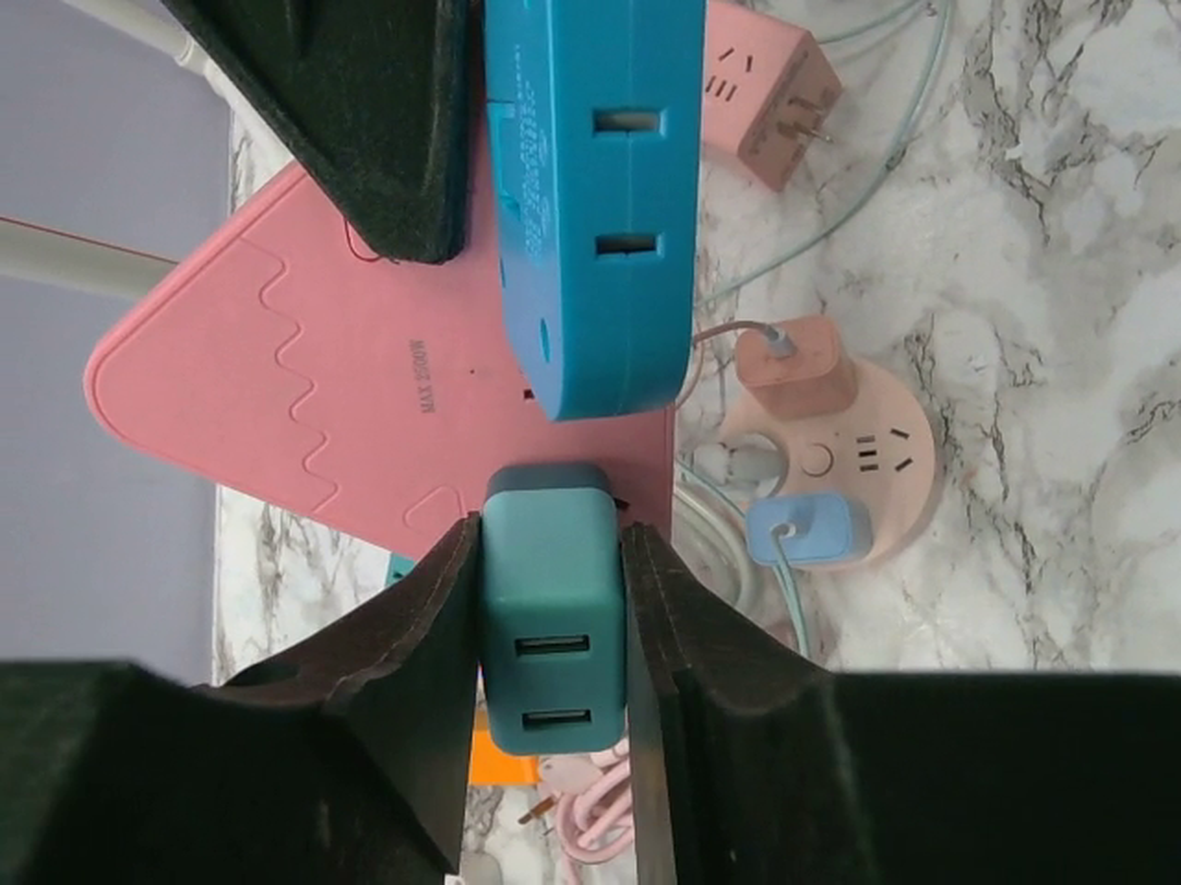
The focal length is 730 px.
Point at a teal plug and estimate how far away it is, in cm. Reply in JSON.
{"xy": [550, 594], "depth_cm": 11.6}
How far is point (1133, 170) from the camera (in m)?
0.294
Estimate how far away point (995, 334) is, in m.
0.320
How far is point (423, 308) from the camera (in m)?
0.135
